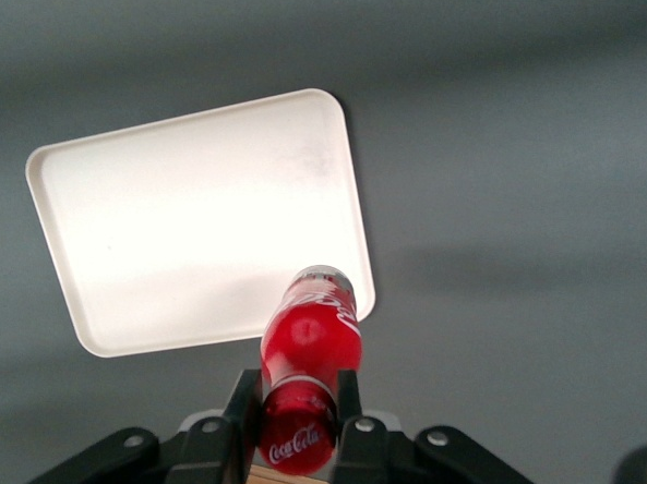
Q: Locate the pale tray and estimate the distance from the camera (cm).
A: x=184, y=226, 49.5 centimeters
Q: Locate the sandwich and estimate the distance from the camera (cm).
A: I can't spot any sandwich.
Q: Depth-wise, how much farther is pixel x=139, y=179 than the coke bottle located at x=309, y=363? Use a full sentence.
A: In this image, pixel x=139, y=179 is behind the coke bottle located at x=309, y=363 by roughly 30.2 centimeters.
